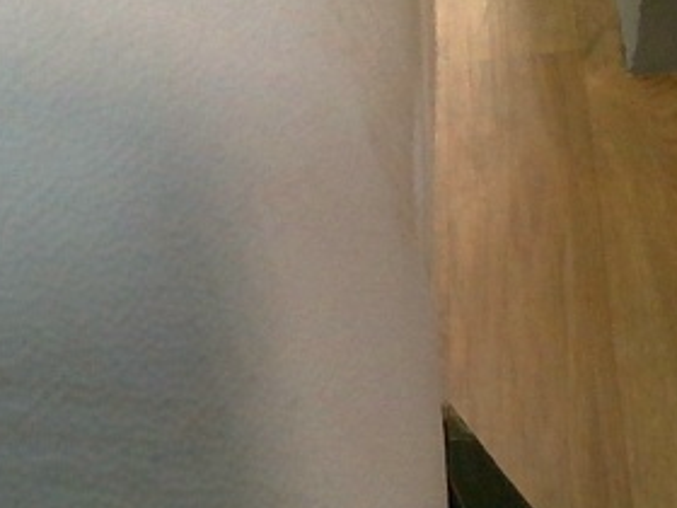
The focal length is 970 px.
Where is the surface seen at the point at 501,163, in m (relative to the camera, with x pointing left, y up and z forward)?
(-0.120, 0.067, 0.717)

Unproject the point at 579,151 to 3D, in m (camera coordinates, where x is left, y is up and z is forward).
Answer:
(-0.176, 0.076, 0.713)

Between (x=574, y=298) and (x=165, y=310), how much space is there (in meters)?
0.609

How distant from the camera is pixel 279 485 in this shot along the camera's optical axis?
0.209ft

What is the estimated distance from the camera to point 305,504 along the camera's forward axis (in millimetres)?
65

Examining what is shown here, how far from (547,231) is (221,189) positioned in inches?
24.96

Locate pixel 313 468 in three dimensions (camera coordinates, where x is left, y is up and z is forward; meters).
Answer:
(0.002, -0.015, 0.066)

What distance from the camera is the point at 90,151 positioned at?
0.059 meters

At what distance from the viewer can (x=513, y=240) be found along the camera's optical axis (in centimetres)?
67.8

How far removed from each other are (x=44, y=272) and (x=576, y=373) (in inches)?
23.11

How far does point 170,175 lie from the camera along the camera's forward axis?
0.061 m

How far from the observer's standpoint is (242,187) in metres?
0.063

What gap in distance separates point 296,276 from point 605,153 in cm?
67.6

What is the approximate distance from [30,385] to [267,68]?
0.026 metres

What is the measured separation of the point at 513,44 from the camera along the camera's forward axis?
2.576ft

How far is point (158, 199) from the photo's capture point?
2.38 inches

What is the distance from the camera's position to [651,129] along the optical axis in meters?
0.713
